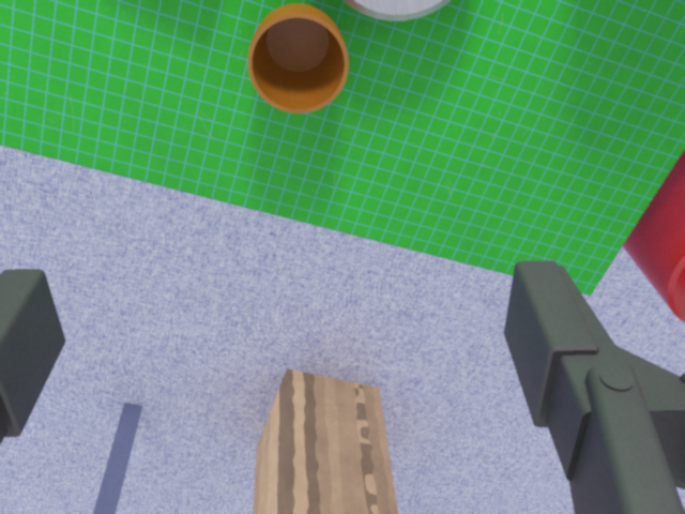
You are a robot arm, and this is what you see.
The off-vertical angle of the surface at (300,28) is 90 degrees.
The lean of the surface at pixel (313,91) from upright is 6 degrees.
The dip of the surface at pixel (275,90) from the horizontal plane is 86 degrees.
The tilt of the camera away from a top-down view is 33 degrees.
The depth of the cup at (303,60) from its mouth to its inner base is 4.3cm.
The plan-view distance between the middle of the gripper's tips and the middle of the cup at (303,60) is 2.8cm.
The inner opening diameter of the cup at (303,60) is 4.6cm.
